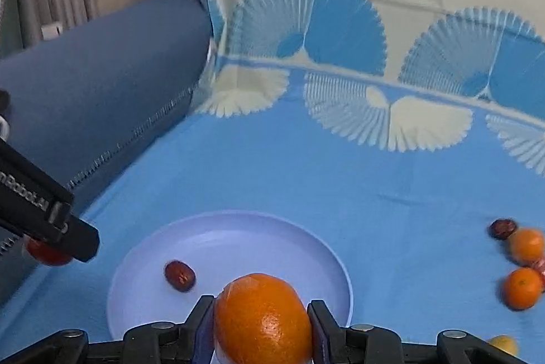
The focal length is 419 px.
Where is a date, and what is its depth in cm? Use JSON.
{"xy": [180, 276], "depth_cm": 34.7}
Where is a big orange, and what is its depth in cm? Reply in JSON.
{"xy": [264, 327], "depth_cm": 12.1}
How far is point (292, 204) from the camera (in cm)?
45.7
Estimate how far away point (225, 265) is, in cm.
37.6
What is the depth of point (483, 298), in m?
0.34
